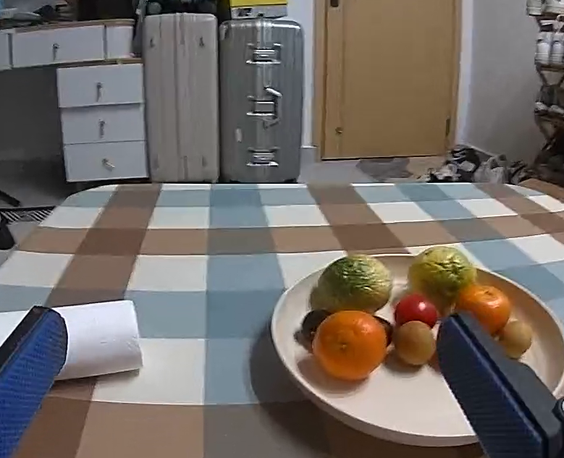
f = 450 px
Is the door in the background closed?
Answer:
Yes, it's closed.
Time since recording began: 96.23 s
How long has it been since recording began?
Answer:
96.23 s
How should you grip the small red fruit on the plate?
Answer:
Gently, so it isn't crushed.
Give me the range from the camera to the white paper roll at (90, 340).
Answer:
0.9 ft
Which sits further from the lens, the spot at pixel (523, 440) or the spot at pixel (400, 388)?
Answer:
The spot at pixel (400, 388)
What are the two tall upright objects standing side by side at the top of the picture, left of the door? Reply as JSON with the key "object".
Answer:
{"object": "suitcases"}
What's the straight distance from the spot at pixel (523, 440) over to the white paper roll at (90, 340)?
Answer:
0.8 ft
